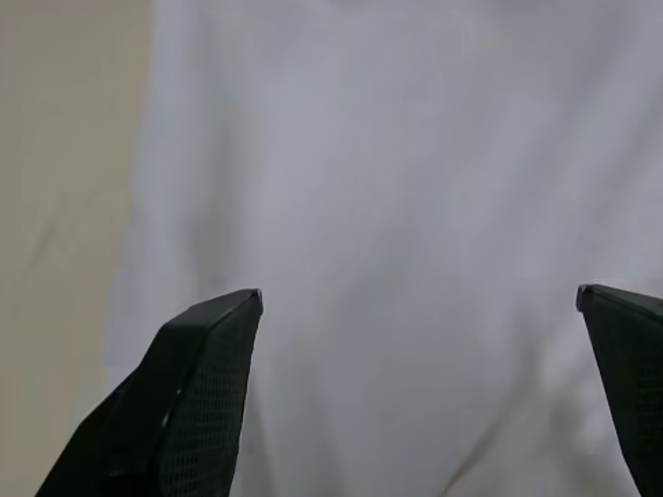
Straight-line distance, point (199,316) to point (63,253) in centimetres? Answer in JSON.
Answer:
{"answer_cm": 9.6}
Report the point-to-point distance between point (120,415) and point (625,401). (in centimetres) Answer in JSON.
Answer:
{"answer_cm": 7.3}
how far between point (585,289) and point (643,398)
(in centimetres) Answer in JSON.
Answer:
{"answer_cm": 2.7}
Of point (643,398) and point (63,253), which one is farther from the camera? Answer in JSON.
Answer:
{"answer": "point (63,253)"}
